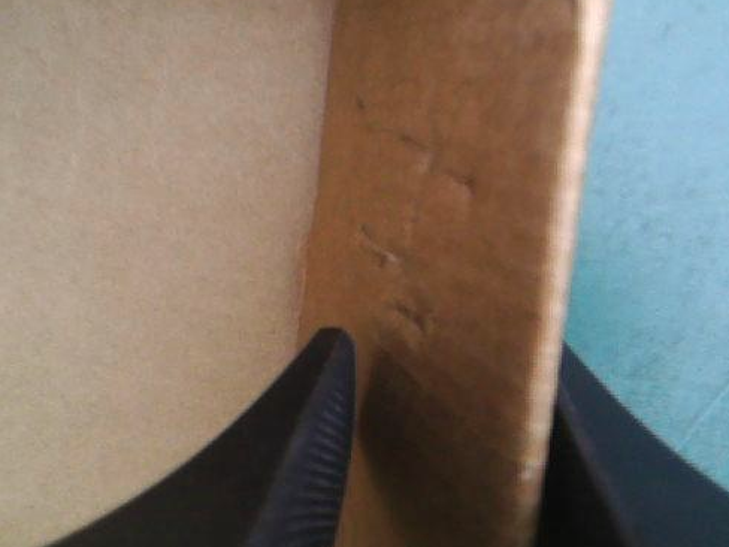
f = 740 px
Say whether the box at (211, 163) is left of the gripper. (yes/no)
Yes.
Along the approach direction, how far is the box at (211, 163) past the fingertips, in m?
0.078
